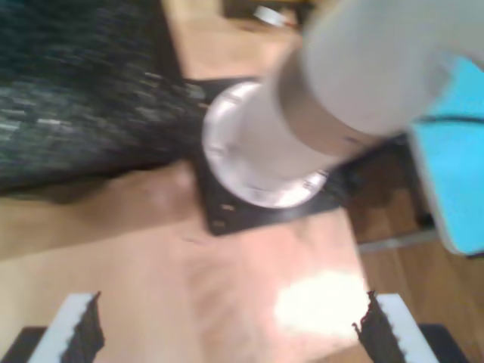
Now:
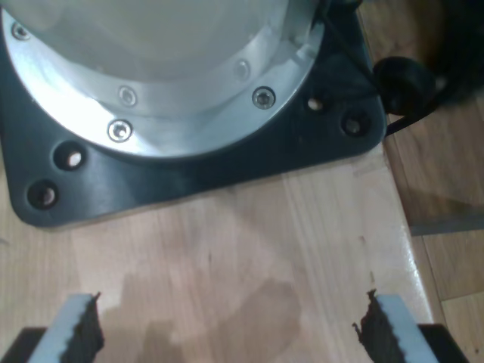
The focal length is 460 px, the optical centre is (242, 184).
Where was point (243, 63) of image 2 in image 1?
[305, 173]
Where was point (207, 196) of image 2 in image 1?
[281, 224]
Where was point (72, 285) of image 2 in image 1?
[232, 262]
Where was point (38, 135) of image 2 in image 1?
[217, 196]
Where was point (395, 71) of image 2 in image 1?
[347, 177]
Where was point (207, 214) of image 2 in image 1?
[282, 232]
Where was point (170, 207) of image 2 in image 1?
[267, 229]
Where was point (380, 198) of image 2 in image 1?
[343, 227]
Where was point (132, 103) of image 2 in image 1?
[263, 185]
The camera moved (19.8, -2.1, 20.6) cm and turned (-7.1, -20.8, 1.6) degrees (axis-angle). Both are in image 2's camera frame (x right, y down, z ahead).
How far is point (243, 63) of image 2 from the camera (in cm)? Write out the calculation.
In image 1: (305, 173)
Lens distortion: small
Without the rotation = (305, 173) rotated by (7.1, 20.8, -1.6) degrees = (494, 105)
Disparity in x = 494 − 243 = 251 px
Pixels from centre = 494 − 242 = 252 px
Depth = (focal length × move right − pixels from centre × move ahead) / disparity = (460 × 19.8 − 252 × 20.6) / 251 = (9108 − 5191.2) / 251 = 3916.8 / 251 = 15.6 cm
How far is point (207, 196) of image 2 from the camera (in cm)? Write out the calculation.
In image 1: (281, 224)
Lens distortion: small
Without the rotation = (281, 224) rotated by (7.1, 20.8, -1.6) degrees = (463, 164)
Disparity in x = 463 − 207 = 256 px
Pixels from centre = 463 − 242 = 221 px
Depth = (focal length × move right − pixels from centre × move ahead) / disparity = (460 × 19.8 − 221 × 20.6) / 256 = (9108 − 4552.6) / 256 = 4555.4 / 256 = 17.8 cm
